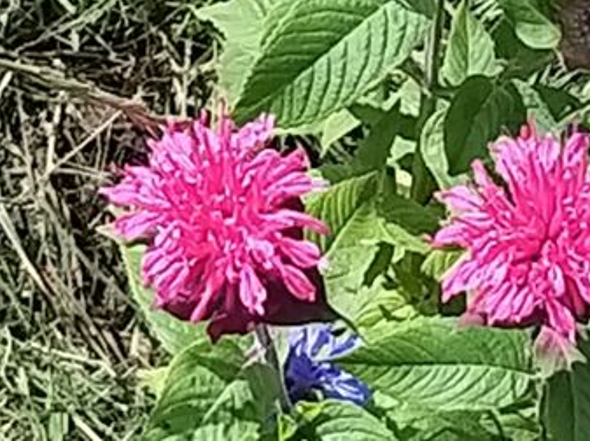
### Figure out whether pixel <56, 235> or the small blue flower seen at <321, 368> is nearer the camera.
small blue flower seen at <321, 368>

### Measure the straight-line distance from the small blue flower seen at <321, 368> to pixel <494, 121>. In cm, please. Roughly is fine. Leave out the unit.
10

### Find the distance between pixel <2, 70> and the camera. In cm, please. Roughly is fine. Leave out the unit.
105

